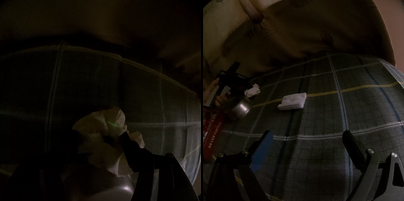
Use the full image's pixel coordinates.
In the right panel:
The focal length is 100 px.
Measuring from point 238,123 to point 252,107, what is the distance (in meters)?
0.074

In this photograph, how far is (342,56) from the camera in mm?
350

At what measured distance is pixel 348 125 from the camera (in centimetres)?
14.3

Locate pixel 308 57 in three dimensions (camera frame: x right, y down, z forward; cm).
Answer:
(2.1, -20.4, 42.0)

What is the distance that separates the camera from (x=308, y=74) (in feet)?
1.035

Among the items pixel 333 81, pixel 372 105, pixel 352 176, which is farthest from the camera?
pixel 333 81

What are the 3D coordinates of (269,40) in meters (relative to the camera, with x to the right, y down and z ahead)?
(-0.163, -0.278, 0.362)

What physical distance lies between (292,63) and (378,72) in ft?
1.212

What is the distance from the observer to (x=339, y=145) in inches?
4.88

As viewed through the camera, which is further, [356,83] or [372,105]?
[356,83]

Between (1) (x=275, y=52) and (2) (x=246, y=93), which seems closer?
(2) (x=246, y=93)

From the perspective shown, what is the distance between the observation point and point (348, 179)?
81mm

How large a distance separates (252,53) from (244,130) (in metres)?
0.411

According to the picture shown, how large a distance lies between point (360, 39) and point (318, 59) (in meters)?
0.228

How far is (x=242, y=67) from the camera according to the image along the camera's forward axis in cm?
47.0

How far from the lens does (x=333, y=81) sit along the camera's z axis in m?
0.243

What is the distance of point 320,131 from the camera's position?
15.2 centimetres
